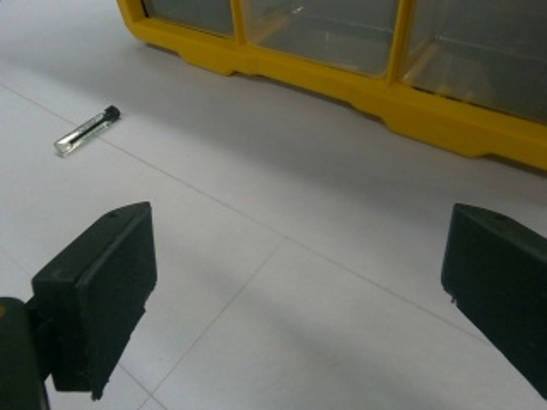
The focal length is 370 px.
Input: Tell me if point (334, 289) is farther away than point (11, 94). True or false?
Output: false
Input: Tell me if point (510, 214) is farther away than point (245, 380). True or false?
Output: true
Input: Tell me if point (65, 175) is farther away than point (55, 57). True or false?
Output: false
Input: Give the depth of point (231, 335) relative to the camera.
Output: 16.2 centimetres
